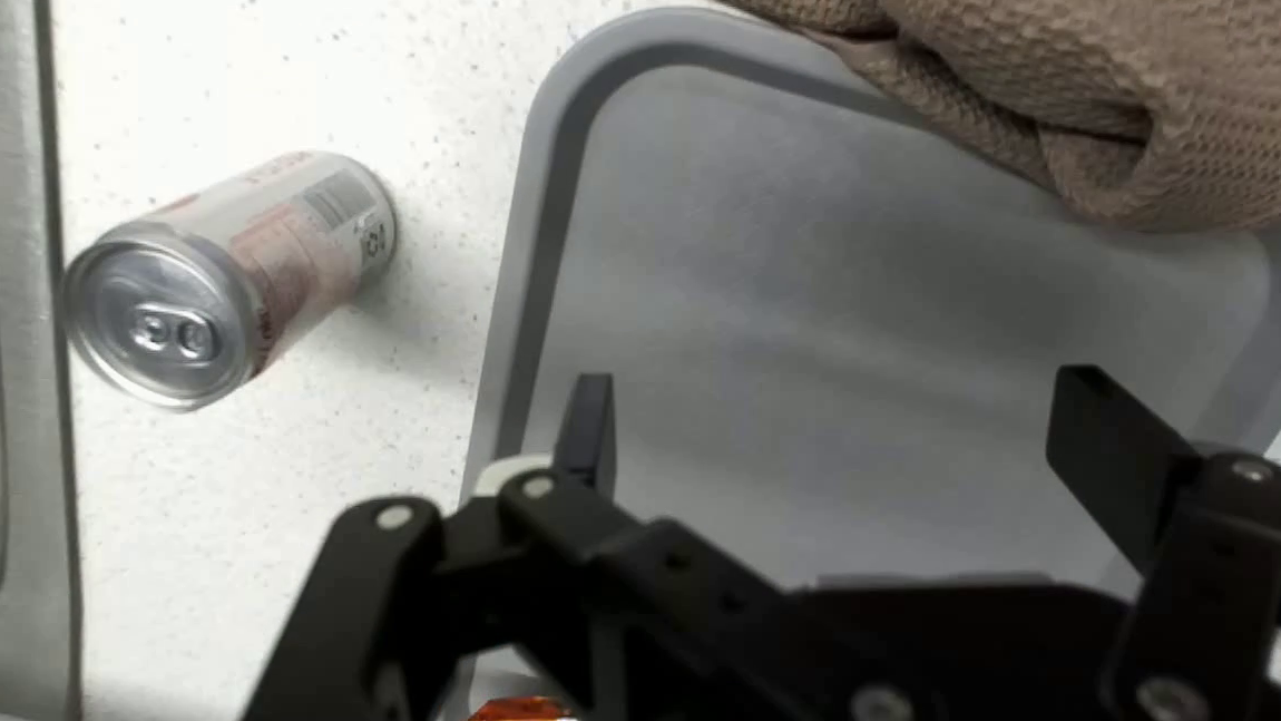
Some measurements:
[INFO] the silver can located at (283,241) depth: 25 centimetres
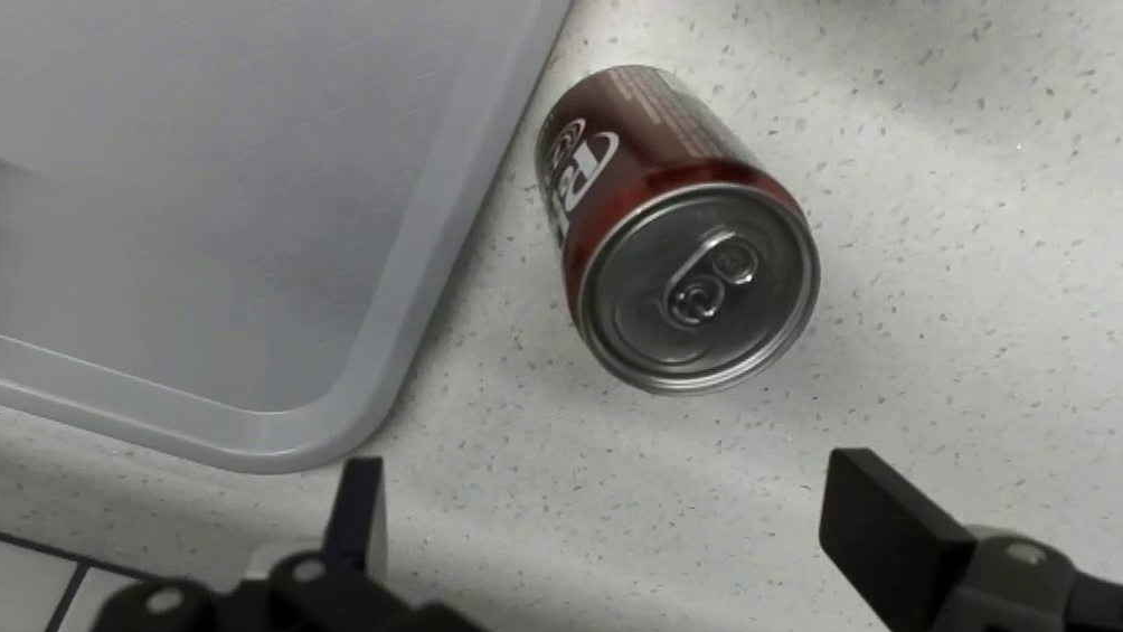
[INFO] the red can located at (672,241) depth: 18 centimetres
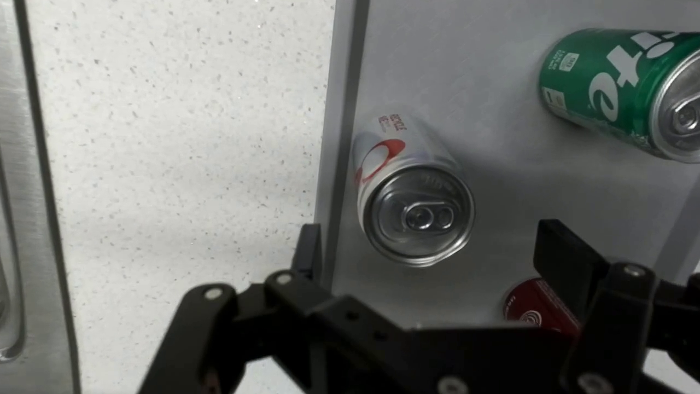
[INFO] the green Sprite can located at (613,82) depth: 19 centimetres
